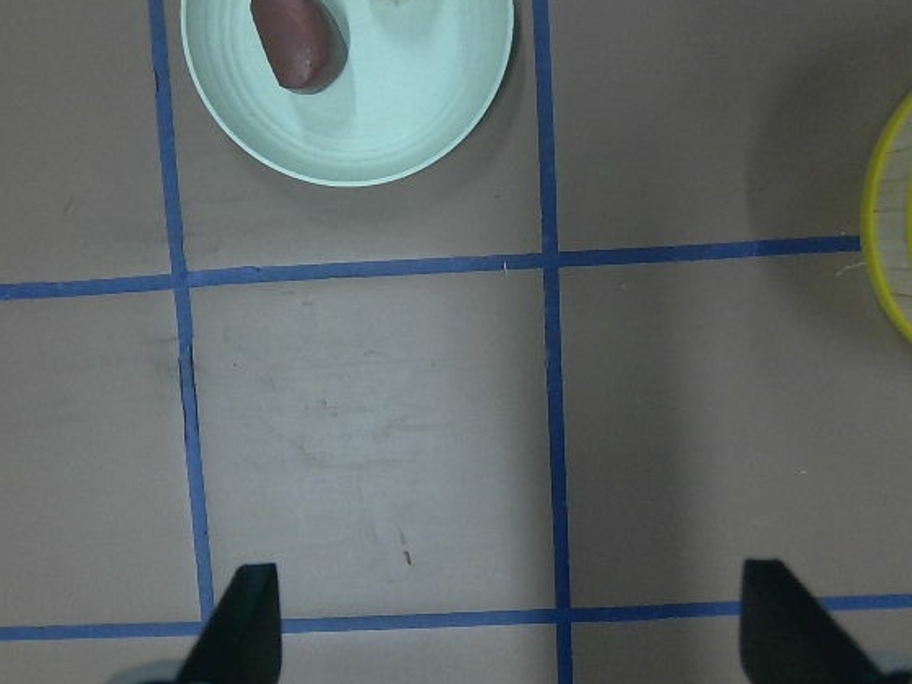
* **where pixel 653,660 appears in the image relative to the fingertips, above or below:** below
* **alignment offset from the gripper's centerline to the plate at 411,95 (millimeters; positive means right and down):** -34, -157
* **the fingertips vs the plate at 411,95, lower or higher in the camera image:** lower
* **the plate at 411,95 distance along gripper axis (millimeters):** 331
